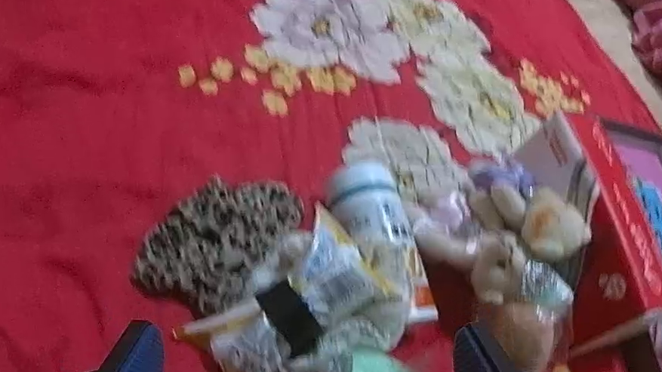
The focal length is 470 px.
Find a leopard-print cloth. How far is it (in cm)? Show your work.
Pixel: (217, 246)
Edges: (173, 208), (256, 268)
Size in the image = √((256 − 173)² + (268 − 208)²) = 102 px
Actual size ≈ 6.2 cm
Depth = focal length × actual size / size in the image = 470 × 6.2 / 102 = 28.6 cm
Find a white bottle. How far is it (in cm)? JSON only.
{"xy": [371, 201], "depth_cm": 28.8}
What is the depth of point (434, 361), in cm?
27.6
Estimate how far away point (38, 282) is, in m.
0.23
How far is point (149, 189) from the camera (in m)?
0.29
